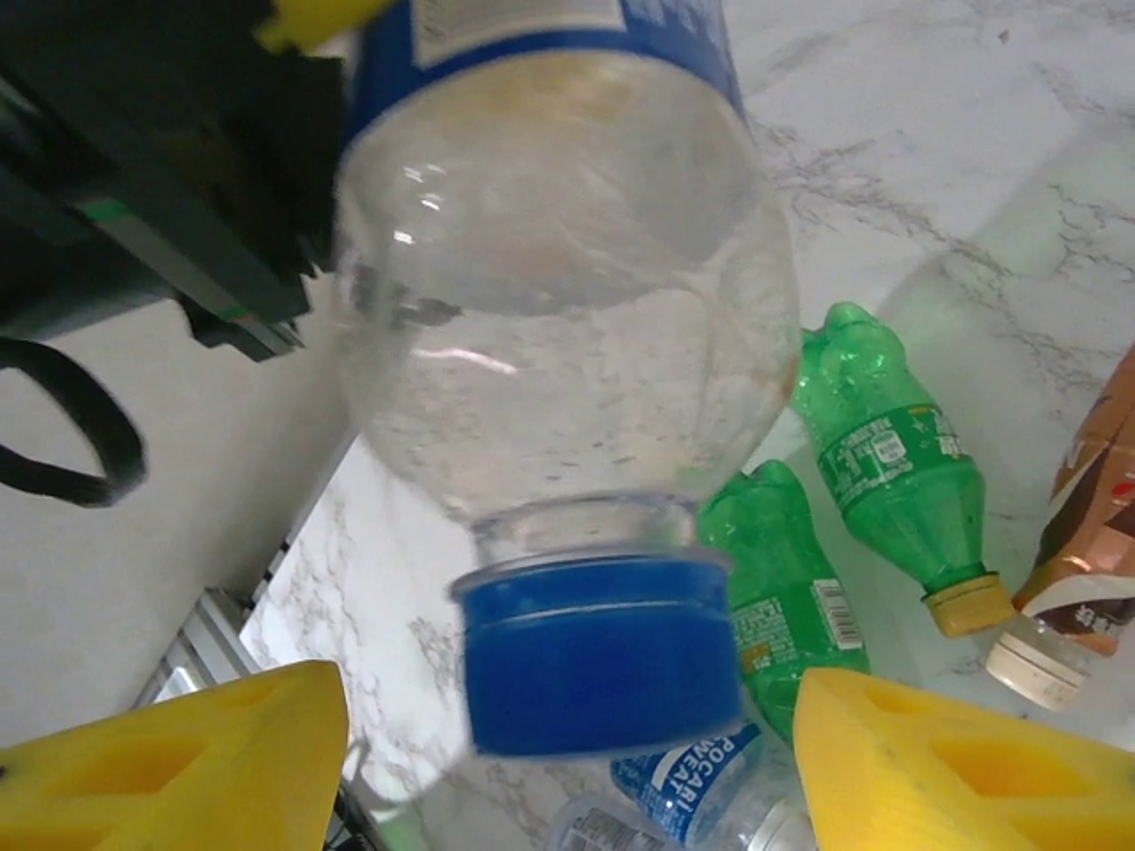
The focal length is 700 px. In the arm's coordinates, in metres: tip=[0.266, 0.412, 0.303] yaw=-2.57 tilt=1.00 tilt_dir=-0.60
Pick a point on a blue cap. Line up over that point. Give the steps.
Blue cap: pixel (600, 655)
Going straight down, the gripper lands at: (571, 700)
Offset right in the image ~ 0.012 m
Offset up in the image ~ 0.003 m
Image right, in the arm's axes = (cos(yaw), sin(yaw)) = (cos(-2.57), sin(-2.57)) = (-0.841, -0.541)
Image up, in the arm's axes = (-sin(yaw), cos(yaw)) = (0.541, -0.841)
Move = offset right * image right + offset up * image up = 0.012 * (-0.841, -0.541) + 0.003 * (0.541, -0.841) = (-0.008, -0.009) m
Goal = tip + move = (0.266, 0.412) + (-0.008, -0.009) = (0.258, 0.403) m
Length of the move = sqrt((-0.008)**2 + (-0.009)**2) = 0.012 m
Lined up before moving (within 0.02 m)? 0.012 < 0.02, so yes
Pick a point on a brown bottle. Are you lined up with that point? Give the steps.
Brown bottle: pixel (1073, 601)
Going straight down, the gripper lands at: (571, 700)
Offset right in the image ~ 0.077 m
Offset up in the image ~ 0.051 m
Image right, in the arm's axes = (cos(yaw), sin(yaw)) = (cos(-2.57), sin(-2.57)) = (-0.841, -0.541)
Image up, in the arm's axes = (-sin(yaw), cos(yaw)) = (0.541, -0.841)
Move = offset right * image right + offset up * image up = 0.077 * (-0.841, -0.541) + 0.051 * (0.541, -0.841) = (-0.037, -0.085) m
Goal = tip + move = (0.266, 0.412) + (-0.037, -0.085) = (0.229, 0.327) m
Length of the move = sqrt((-0.037)**2 + (-0.085)**2) = 0.093 m
Lined up (within 0.02 m)? 0.093 >= 0.02, so no
